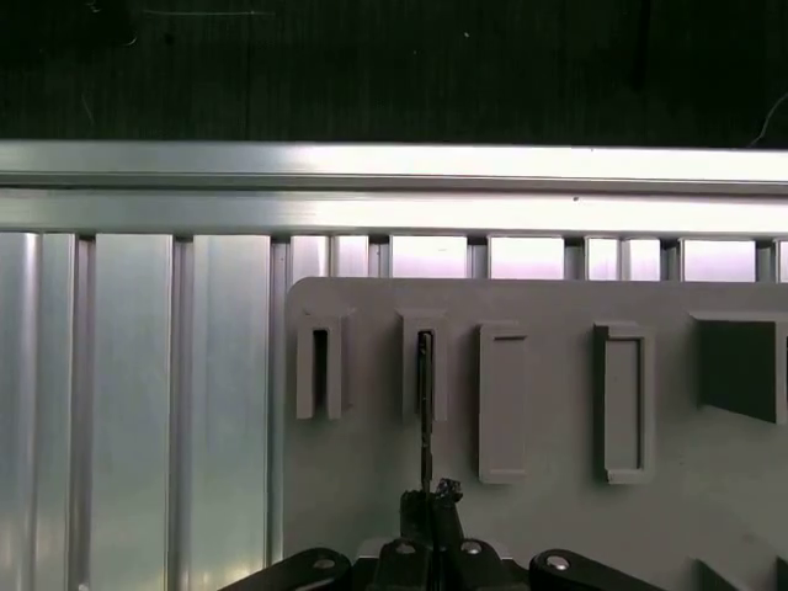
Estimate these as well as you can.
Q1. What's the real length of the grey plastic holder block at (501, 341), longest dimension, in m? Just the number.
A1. 0.058

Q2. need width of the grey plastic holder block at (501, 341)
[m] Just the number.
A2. 0.018

